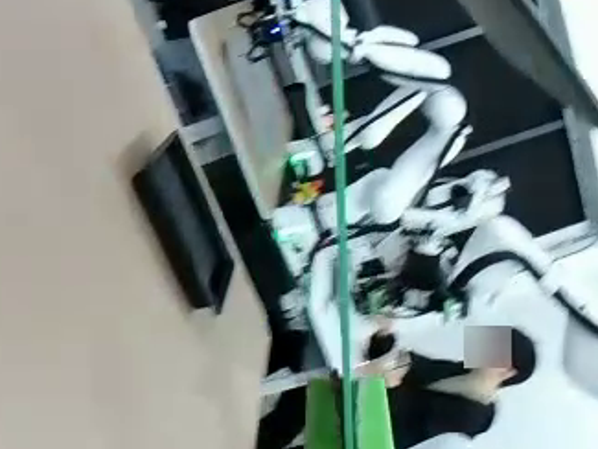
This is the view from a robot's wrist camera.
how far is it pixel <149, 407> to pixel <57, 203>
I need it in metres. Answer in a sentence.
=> The distance of pixel <149, 407> from pixel <57, 203> is about 0.189 metres.
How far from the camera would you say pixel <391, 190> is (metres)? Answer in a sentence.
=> Pixel <391, 190> is at a depth of 1.995 metres.
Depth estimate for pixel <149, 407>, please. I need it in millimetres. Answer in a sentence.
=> Seen from the camera, pixel <149, 407> lies at a depth of 551 millimetres.
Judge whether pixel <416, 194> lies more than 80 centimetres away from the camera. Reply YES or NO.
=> YES
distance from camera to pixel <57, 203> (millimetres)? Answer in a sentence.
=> Pixel <57, 203> has a depth from the camera of 510 millimetres.
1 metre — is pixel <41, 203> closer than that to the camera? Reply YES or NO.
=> YES
